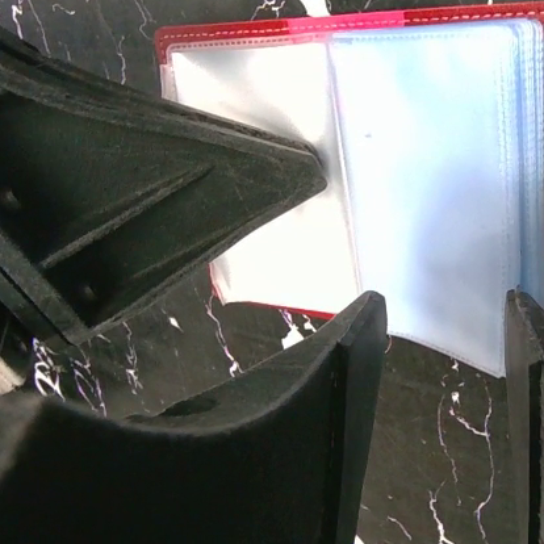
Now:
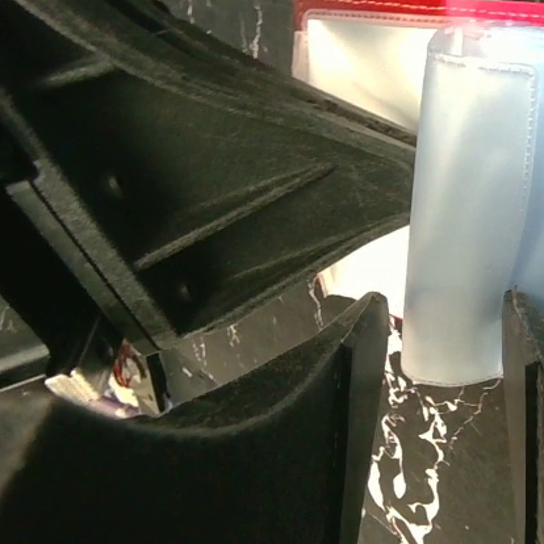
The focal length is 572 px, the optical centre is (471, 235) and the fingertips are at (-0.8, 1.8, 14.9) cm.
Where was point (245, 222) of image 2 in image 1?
[137, 223]
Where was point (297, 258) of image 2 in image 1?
[190, 252]
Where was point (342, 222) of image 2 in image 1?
[226, 215]
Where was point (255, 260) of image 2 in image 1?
[151, 259]
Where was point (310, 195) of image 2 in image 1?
[194, 193]
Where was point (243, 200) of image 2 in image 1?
[134, 202]
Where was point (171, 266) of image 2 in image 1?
[73, 268]
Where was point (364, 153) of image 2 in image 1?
[237, 152]
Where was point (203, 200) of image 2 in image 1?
[95, 207]
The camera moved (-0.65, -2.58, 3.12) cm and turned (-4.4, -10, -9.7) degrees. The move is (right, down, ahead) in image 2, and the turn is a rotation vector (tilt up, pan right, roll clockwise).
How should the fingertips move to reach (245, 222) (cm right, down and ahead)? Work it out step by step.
Same point in image 1: (137, 223)
Lens distortion: small
With the camera's turn undone = (137, 223) rotated by (4.4, 10, 9.7) degrees = (267, 138)
Shift in y = 138 − 222 = -84 px
Pixels from centre = 138 − 235 = -97 px
Depth = (focal length × move down − pixels from centre × move ahead) ÷ shift = (572 × (-2.58) − (-97) × 3.12) ÷ (-84) = (-1475.76 − (-302.64)) ÷ (-84) = -1173.12 ÷ (-84) = 14.0 cm
Right of the camera = (x − centre x) × depth ÷ focal length = (245 − 471) × 14.0 ÷ 572 = -5.5 cm
Down from the camera = (y − centre y) × depth ÷ focal length = (222 − 235) × 14.0 ÷ 572 = -0.3 cm
Offset = (right, down, depth) − fingertips = (-5.5, -0.3, 14.0) − (-0.8, 1.8, 14.9) = (-4.7, -2.1, -0.9) cm
Would the fingertips close on that exact spot? no
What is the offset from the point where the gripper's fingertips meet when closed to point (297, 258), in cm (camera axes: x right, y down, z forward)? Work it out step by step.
Same point in image 1: (190, 252)
Lens distortion: small
With the camera's turn undone = (190, 252) rotated by (4.4, 10, 9.7) degrees = (309, 172)
Shift in y = 172 − 258 = -86 px
Pixels from centre = 172 − 235 = -63 px
Depth = (focal length × move down − pixels from centre × move ahead) ÷ shift = (572 × (-2.58) − (-63) × 3.12) ÷ (-86) = (-1475.76 − (-196.56)) ÷ (-86) = -1279.2 ÷ (-86) = 14.9 cm
Right of the camera = (x − centre x) × depth ÷ focal length = (297 − 471) × 14.9 ÷ 572 = -4.5 cm
Down from the camera = (y − centre y) × depth ÷ focal length = (258 − 235) × 14.9 ÷ 572 = 0.6 cm
Offset = (right, down, depth) − fingertips = (-4.5, 0.6, 14.9) − (-0.8, 1.8, 14.9) = (-3.7, -1.2, 0.0) cm
Would the fingertips close on that exact spot? maybe
